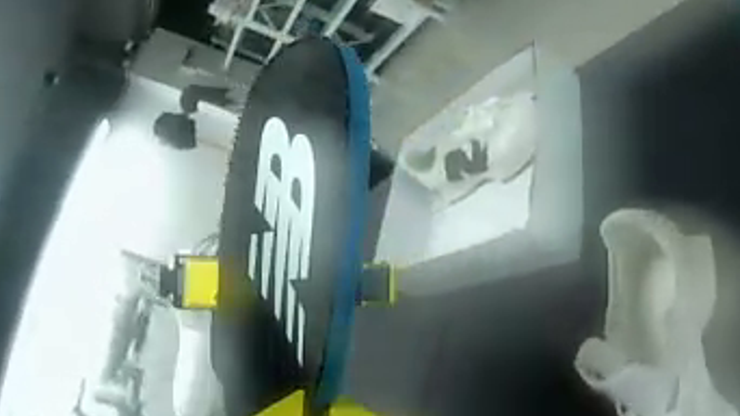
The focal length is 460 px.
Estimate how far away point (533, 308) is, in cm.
52.9
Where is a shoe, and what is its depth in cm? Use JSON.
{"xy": [490, 146], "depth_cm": 65.1}
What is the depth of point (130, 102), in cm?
461.4
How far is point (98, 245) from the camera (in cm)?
420.0
